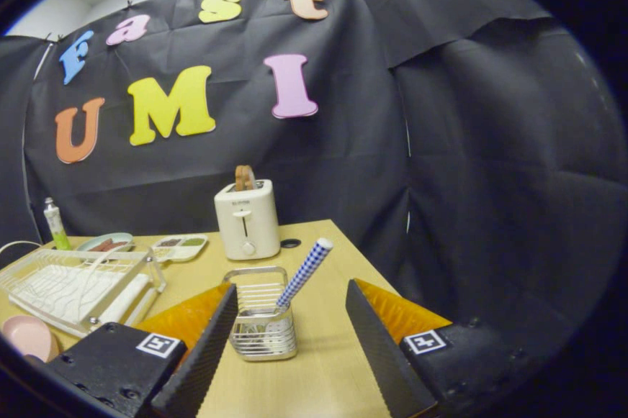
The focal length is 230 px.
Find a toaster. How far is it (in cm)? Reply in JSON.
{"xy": [247, 219], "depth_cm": 45.9}
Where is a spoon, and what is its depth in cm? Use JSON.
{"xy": [304, 271], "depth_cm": 19.0}
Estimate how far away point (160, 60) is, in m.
0.655
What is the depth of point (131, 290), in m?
0.317
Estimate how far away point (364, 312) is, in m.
0.104
